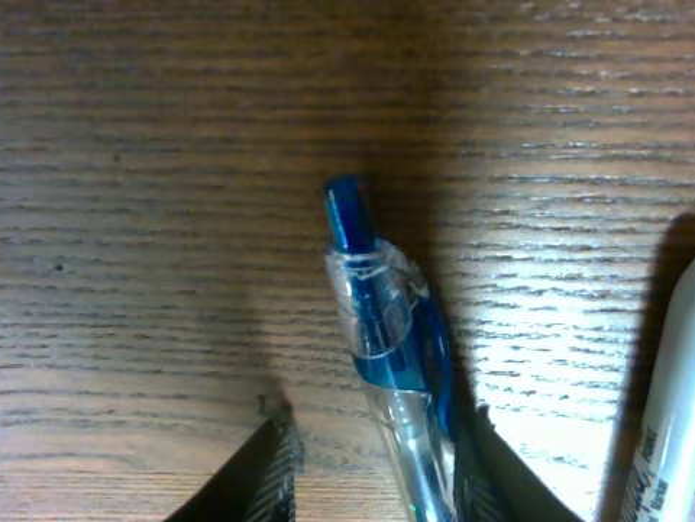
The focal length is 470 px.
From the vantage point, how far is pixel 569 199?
7.3cm

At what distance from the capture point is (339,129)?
0.070m

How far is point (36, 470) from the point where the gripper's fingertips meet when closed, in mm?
78

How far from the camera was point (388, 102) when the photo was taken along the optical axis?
0.068m

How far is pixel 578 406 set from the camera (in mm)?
91

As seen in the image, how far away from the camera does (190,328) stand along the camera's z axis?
8.9 cm

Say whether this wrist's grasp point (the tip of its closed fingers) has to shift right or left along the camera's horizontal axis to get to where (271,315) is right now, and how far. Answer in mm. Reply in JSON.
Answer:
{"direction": "left", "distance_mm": 19}

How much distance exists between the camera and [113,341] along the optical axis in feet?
0.299

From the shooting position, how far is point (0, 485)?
0.112m

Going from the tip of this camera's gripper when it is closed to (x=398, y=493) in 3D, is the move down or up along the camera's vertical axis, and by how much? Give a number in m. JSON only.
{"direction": "down", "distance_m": 0.018}

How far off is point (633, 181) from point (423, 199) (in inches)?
1.32

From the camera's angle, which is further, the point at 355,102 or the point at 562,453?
the point at 562,453

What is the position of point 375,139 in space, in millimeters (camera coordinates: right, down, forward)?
(4, -18, 70)

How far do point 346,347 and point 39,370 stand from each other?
0.061 m

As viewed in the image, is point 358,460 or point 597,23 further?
point 358,460

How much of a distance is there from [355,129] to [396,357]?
0.038 m

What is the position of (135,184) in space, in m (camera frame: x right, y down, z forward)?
(-0.034, -0.012, 0.077)

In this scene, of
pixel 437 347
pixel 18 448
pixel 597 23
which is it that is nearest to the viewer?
pixel 597 23

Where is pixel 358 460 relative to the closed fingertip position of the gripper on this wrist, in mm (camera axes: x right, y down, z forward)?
(-3, 9, 7)

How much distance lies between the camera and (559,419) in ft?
0.304

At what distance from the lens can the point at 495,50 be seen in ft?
0.209

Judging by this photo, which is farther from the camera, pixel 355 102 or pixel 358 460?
pixel 358 460

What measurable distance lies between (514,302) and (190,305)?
58 mm

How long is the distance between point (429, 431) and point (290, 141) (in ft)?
0.189

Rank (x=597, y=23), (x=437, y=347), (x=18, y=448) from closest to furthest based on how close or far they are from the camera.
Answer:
(x=597, y=23) < (x=437, y=347) < (x=18, y=448)

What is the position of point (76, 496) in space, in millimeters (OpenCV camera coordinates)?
(-63, 55, 113)

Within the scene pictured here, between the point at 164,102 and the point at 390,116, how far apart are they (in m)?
0.033
